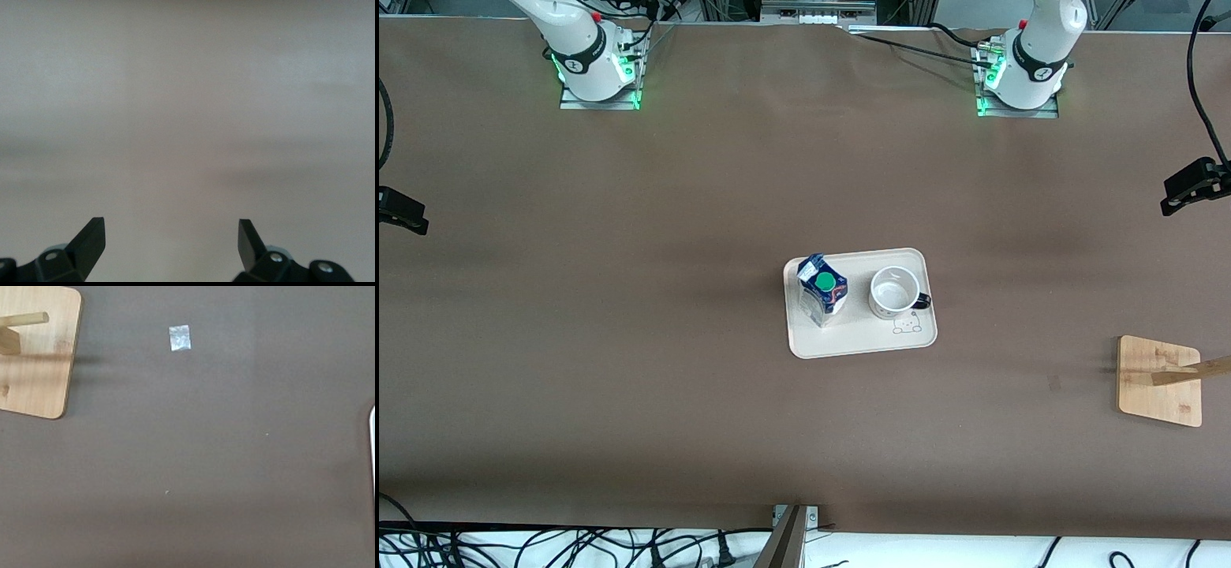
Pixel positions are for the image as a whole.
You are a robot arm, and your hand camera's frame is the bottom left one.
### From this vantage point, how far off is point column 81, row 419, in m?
approximately 0.58 meters

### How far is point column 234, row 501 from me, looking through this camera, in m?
approximately 0.59 meters

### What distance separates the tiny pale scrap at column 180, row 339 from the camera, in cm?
approximately 58 centimeters

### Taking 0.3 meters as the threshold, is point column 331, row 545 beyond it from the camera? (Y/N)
Y

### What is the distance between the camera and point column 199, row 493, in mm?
approximately 588 millimeters

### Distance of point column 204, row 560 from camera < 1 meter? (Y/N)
Y

